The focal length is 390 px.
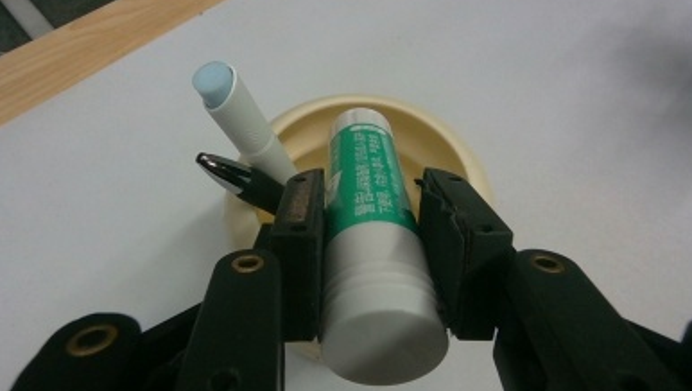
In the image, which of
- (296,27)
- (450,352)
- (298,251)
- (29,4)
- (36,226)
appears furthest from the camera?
(29,4)

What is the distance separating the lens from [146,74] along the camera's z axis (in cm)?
28.9

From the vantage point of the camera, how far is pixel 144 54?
0.30m

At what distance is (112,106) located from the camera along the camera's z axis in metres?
0.27

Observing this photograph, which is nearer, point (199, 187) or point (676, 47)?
point (199, 187)

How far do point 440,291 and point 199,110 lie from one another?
0.24 m

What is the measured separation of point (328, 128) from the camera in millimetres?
164

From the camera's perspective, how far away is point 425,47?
31.8 centimetres

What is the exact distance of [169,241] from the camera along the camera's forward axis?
0.23 m

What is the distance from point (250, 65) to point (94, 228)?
15.9 centimetres

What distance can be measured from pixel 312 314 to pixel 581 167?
260 millimetres

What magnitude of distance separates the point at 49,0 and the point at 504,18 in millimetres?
1538

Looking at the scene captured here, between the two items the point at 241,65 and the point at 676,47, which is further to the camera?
the point at 676,47

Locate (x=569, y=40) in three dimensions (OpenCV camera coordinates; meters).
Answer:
(0.190, -0.132, 0.332)

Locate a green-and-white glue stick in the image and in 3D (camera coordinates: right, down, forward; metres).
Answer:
(366,208), at (0.005, 0.003, 0.091)

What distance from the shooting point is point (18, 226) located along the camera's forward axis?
0.747ft

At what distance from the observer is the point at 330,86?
292 millimetres

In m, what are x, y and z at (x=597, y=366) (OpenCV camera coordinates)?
(0.032, 0.021, 0.050)
